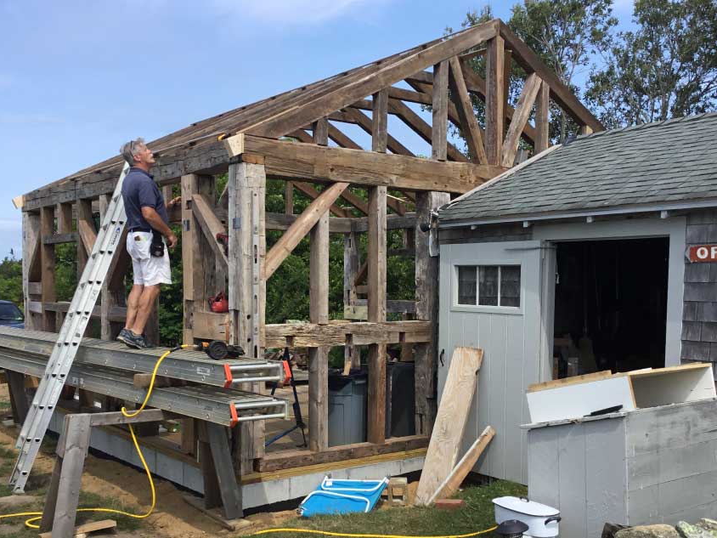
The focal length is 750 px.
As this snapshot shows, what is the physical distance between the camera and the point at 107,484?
834 cm

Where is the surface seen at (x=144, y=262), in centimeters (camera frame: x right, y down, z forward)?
(-193, -6, 671)

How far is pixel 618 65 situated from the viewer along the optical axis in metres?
27.3

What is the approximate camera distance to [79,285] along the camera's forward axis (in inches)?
275

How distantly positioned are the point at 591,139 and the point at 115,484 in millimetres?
7305

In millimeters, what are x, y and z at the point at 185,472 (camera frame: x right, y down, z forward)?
(-1811, 2135, 7782)

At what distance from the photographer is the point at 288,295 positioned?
53.7 ft

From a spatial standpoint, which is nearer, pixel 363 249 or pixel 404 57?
pixel 404 57

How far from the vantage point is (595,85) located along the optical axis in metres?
28.0

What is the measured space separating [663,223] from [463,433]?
3.14 m

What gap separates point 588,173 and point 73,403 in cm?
753

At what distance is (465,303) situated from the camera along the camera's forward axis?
8602 millimetres

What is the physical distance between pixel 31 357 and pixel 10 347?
1.00 feet

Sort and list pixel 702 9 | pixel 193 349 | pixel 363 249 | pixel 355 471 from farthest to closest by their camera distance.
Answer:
1. pixel 702 9
2. pixel 363 249
3. pixel 355 471
4. pixel 193 349

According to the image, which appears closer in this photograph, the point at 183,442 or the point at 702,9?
the point at 183,442

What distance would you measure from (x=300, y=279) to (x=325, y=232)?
850 centimetres

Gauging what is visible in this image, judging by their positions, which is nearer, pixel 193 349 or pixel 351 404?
pixel 193 349

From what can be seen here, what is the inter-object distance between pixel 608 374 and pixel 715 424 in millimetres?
1013

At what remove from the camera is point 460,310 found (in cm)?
853

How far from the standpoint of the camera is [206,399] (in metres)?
5.70

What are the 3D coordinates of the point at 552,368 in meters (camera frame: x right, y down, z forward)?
(2.07, 1.06, 8.06)

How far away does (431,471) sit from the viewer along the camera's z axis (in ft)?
26.2

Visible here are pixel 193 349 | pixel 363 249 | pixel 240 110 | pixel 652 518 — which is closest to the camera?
pixel 652 518
